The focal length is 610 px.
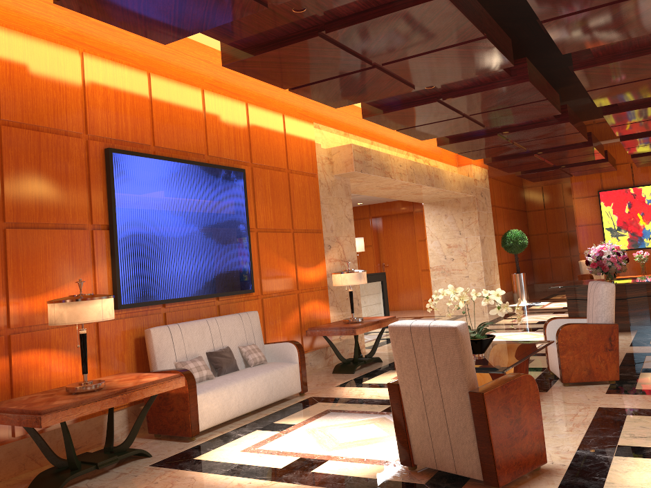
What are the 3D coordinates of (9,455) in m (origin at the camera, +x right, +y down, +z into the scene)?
(-2.33, 1.56, 4.56)

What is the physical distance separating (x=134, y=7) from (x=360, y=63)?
7.73 feet

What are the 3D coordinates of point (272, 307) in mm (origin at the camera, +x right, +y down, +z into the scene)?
(-641, 778, 7507)

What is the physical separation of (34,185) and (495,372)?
3.83 m

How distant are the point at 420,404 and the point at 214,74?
15.5ft

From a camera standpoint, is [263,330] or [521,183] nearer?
[263,330]

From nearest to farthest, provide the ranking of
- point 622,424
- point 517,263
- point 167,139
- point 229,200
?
point 622,424
point 167,139
point 229,200
point 517,263

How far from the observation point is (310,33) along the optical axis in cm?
513

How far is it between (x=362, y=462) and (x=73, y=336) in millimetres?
2565

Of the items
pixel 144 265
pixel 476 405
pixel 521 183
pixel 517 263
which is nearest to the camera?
pixel 476 405

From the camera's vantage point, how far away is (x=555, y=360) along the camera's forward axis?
6184mm

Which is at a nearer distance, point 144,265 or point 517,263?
point 144,265

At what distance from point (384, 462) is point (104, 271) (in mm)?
2894

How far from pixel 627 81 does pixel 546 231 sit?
13.4 meters

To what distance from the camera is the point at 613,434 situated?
439 cm

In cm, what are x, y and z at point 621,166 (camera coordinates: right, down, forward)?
(825, -215, 1710)

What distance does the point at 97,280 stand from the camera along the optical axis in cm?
530

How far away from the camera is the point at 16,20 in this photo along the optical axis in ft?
15.9

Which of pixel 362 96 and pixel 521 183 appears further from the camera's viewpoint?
pixel 521 183

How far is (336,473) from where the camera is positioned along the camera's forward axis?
4.06 metres

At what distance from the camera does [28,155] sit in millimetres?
4827

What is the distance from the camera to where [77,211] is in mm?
5187

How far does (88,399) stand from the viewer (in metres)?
4.13
